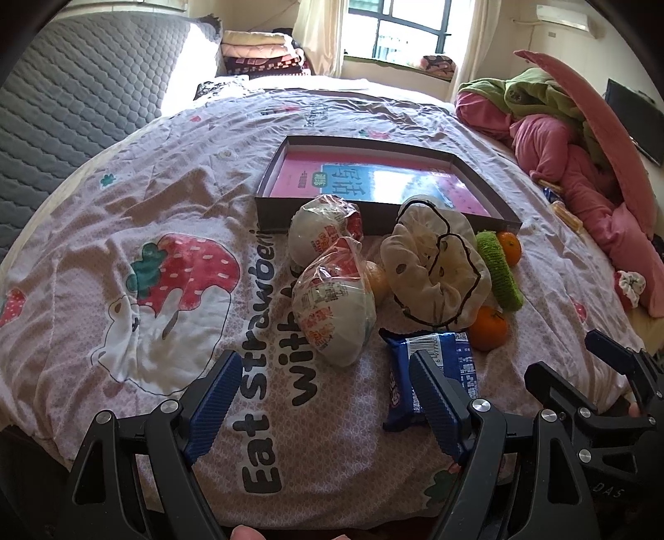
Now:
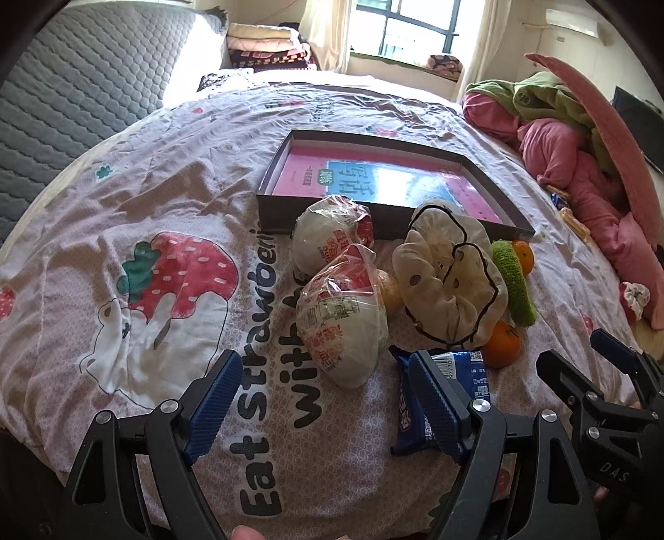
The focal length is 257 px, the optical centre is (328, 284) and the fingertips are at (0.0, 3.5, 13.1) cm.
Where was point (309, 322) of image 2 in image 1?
[303, 306]
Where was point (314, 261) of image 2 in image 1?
[307, 253]
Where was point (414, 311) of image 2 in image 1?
[402, 298]
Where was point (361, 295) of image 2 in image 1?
[349, 280]
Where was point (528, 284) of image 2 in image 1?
[515, 272]
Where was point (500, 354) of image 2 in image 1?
[486, 336]
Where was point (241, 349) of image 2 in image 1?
[243, 336]
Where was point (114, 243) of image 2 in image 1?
[122, 245]
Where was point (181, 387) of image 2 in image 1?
[188, 372]
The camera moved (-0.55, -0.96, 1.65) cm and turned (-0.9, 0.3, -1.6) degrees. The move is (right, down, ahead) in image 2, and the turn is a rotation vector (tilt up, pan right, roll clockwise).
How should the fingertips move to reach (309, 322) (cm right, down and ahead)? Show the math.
In image 1: (303, 306)
Lens distortion: small
Corrected for the turn = (303, 306) rotated by (0.9, -0.3, 1.6) degrees = (301, 301)
Parallax in y = 301 - 322 = -21 px
Pixels from centre = 301 - 284 = 17 px
Depth = (focal length * move down - pixels from centre * move ahead) / parallax = (257 * (-0.96) - 17 * 1.65) / (-21) = (-246.72 - 28.05) / (-21) = -274.77 / (-21) = 13.1 cm
Right of the camera = (x - centre x) * depth / focal length = (309 - 328) * 13.1 / 257 = -1.0 cm
Down from the camera = (y - centre y) * depth / focal length = (322 - 284) * 13.1 / 257 = 1.9 cm
From the fingertips = (right, down, depth) - fingertips = (-1.0, 1.9, 13.1) - (0.0, 3.5, 13.1) = (-1.0, -1.6, 0.0) cm
If I closed now, would that point be between the fingertips? maybe
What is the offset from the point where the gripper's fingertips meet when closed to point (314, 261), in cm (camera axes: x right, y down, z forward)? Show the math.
In image 1: (307, 253)
Lens distortion: too large to triangulate
Depth: about 17.4 cm
Right of the camera = (x - centre x) * depth / focal length = (314 - 328) * 17.4 / 257 = -0.9 cm
Down from the camera = (y - centre y) * depth / focal length = (261 - 284) * 17.4 / 257 = -1.6 cm
From the fingertips = (right, down, depth) - fingertips = (-0.9, -1.6, 17.4) - (0.0, 3.5, 13.1) = (-0.9, -5.1, 4.3) cm
If I closed now, would that point be between the fingertips? no
